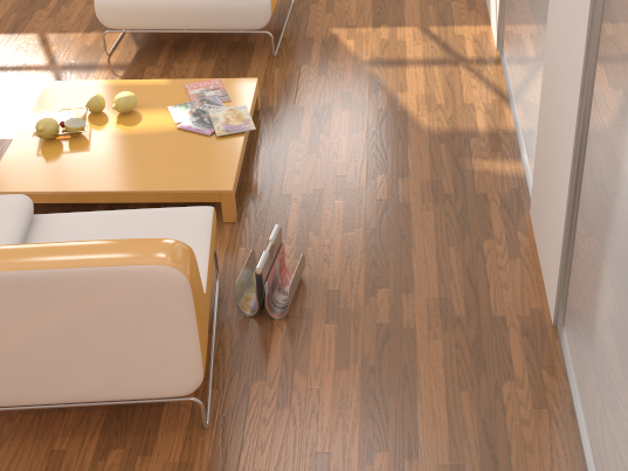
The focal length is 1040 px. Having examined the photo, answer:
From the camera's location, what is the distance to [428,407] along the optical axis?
321 cm

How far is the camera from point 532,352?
11.2 ft

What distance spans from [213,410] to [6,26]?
3.49m

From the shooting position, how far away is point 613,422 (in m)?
2.65

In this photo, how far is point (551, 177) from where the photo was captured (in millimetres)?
3549

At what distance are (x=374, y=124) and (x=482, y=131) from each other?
489 mm

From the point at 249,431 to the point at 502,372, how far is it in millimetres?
837

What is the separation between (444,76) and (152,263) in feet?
8.94

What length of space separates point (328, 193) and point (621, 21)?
1881 millimetres

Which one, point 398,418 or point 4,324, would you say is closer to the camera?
point 4,324

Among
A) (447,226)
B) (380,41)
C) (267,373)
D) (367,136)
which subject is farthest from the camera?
(380,41)

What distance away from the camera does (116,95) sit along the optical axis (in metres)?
4.78

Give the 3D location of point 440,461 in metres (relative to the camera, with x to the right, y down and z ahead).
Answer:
(0.37, 0.66, 3.02)

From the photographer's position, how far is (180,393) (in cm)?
304

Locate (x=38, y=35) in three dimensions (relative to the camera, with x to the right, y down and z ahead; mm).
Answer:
(-1529, -1107, 5786)

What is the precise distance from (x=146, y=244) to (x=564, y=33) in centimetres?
149

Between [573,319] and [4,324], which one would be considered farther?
[573,319]

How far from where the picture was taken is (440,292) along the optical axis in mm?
3692

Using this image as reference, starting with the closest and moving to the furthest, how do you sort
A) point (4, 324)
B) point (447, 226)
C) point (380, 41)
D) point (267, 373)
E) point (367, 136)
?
point (4, 324)
point (267, 373)
point (447, 226)
point (367, 136)
point (380, 41)

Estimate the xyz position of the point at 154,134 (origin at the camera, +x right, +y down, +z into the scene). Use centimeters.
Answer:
(-68, -43, 444)

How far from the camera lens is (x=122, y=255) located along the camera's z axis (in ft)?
9.21

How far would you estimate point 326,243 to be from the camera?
3979 millimetres
